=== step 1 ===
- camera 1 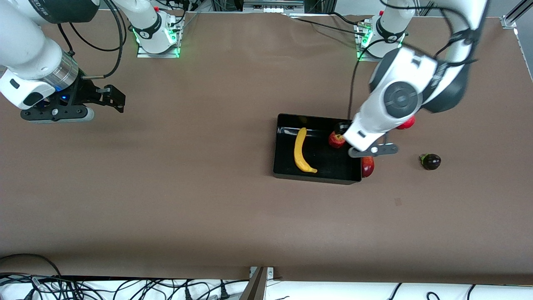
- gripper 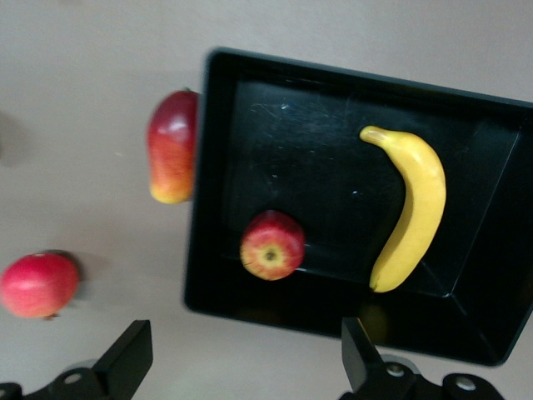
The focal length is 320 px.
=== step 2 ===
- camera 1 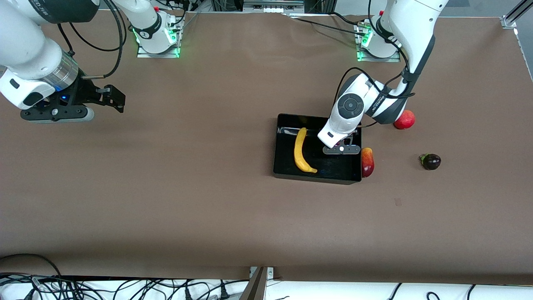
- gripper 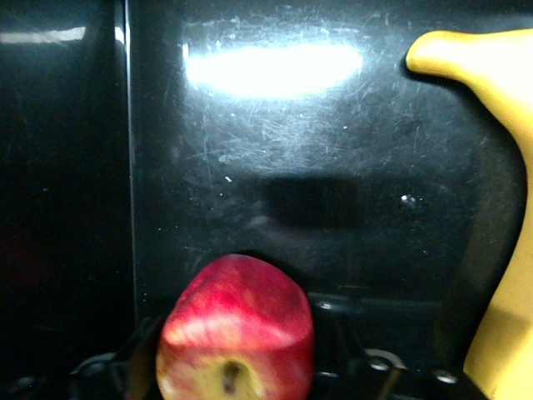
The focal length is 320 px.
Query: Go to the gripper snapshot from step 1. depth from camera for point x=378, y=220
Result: 377 millimetres
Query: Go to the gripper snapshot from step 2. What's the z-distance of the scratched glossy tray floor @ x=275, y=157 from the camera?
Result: 167 millimetres
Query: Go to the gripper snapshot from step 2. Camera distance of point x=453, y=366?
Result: 182 millimetres
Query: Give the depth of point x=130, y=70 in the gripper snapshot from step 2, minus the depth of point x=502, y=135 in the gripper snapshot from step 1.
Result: -170 millimetres
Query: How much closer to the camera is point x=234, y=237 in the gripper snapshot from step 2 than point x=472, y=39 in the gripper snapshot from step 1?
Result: 130 millimetres
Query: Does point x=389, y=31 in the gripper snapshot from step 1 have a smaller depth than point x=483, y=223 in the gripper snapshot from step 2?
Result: no
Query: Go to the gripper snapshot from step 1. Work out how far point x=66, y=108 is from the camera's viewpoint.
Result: 361 millimetres
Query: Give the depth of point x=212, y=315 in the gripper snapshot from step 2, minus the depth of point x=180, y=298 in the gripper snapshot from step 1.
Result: -314 millimetres
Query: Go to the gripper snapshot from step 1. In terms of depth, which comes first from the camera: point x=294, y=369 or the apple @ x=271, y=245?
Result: the apple @ x=271, y=245
